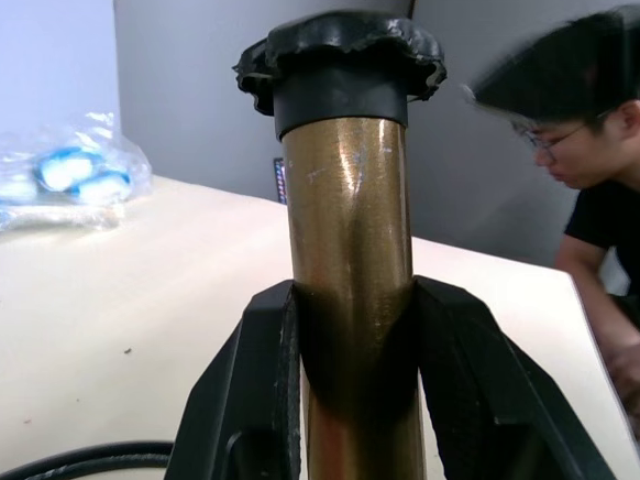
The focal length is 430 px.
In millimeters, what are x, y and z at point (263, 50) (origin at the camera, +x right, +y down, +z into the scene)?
(-11, -36, 81)

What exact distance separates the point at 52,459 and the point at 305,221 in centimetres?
22.5

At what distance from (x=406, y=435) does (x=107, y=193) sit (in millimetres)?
560

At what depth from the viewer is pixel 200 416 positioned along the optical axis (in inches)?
2.41

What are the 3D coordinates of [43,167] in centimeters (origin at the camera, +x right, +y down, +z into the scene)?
(-33.8, -8.8, 51.8)

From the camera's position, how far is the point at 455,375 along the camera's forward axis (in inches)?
2.65

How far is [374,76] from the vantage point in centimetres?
8.1

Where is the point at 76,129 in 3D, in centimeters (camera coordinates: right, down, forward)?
(-34.2, -15.5, 59.7)

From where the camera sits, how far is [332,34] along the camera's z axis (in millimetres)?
75

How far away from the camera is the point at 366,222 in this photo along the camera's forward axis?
3.32 inches

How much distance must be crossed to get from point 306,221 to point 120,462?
21.0 cm

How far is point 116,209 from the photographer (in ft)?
1.798

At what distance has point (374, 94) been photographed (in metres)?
0.082

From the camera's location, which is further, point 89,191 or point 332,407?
point 89,191

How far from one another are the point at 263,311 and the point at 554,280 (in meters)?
0.630

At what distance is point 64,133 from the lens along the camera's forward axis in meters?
0.593

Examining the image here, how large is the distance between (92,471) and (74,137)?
50.0 cm

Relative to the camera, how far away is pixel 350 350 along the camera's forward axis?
0.086 m

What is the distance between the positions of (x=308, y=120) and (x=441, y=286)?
0.041 m

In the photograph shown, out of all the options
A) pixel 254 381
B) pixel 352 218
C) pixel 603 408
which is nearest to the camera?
pixel 254 381

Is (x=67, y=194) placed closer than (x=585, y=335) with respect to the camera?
No

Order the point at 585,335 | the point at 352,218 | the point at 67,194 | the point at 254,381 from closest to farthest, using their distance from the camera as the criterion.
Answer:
the point at 254,381, the point at 352,218, the point at 585,335, the point at 67,194

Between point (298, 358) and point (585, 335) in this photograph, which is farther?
point (585, 335)
